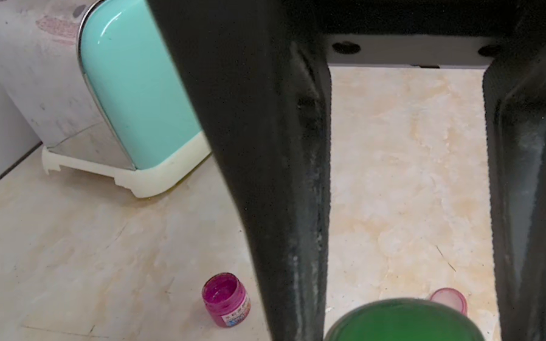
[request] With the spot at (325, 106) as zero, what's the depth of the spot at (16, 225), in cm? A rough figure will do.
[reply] Depth difference is 45 cm.
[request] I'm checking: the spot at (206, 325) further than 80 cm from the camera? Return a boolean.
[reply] False
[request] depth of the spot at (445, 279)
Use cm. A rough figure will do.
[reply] It's 34 cm away.
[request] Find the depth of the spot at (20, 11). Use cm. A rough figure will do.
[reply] It's about 50 cm away.
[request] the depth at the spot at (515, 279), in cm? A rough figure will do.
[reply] I'd say 8 cm.
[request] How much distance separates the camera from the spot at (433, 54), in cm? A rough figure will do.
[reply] The spot at (433, 54) sits about 10 cm away.
